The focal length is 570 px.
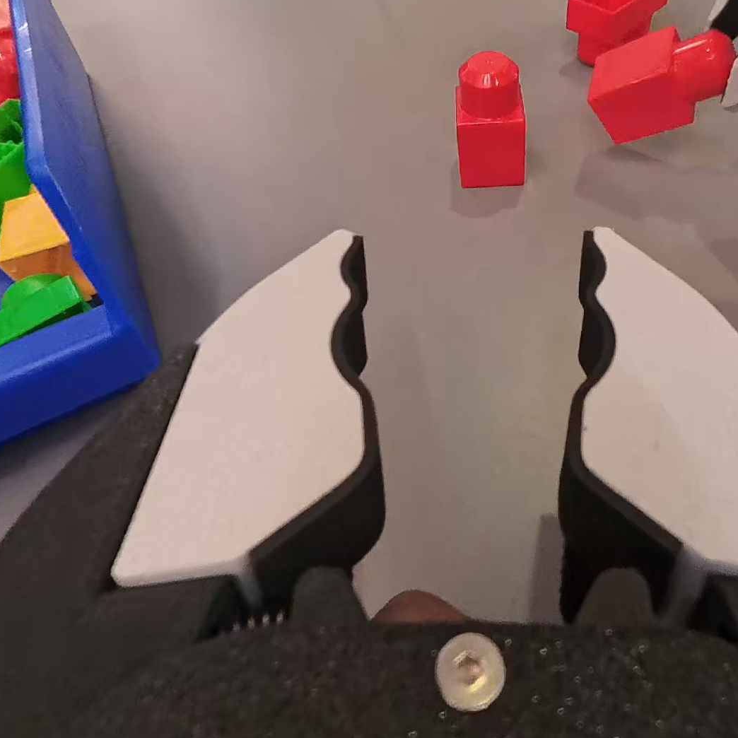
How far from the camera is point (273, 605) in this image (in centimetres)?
7.4

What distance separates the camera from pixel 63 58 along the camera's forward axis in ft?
0.917

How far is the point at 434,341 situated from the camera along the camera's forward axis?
0.747 feet

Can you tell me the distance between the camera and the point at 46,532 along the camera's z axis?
0.076m

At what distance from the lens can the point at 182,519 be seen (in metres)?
0.075

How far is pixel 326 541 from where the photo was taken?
2.97 inches

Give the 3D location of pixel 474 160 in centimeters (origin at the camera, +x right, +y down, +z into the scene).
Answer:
(5.2, -10.0, 25.2)

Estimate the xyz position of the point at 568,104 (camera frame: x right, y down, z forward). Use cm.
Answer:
(11.4, -15.1, 28.7)

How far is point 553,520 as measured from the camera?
0.185 meters

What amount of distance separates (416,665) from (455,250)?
214 mm

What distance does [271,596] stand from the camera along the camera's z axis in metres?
0.073

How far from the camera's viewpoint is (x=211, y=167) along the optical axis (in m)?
0.310

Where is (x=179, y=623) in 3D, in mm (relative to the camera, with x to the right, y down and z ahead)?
(-17, 24, 66)
